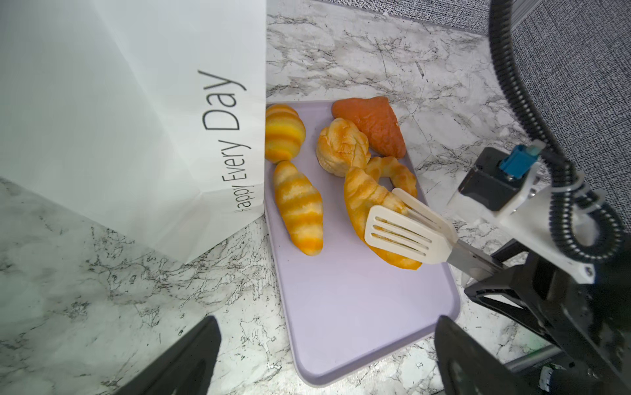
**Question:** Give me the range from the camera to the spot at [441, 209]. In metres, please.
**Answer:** That's 0.402m.

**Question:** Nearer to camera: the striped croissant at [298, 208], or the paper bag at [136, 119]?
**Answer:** Closer: the paper bag

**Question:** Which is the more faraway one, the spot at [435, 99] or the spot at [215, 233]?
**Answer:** The spot at [435, 99] sits farther back.

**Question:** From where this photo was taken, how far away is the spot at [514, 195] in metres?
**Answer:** The camera is 0.147m from the spot at [514, 195].

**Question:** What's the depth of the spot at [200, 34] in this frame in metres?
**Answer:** Depth: 0.082m.

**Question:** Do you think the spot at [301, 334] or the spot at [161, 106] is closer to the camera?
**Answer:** It's the spot at [161, 106].

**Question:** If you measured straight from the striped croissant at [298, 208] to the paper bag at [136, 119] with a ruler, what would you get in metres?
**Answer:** ~0.204m

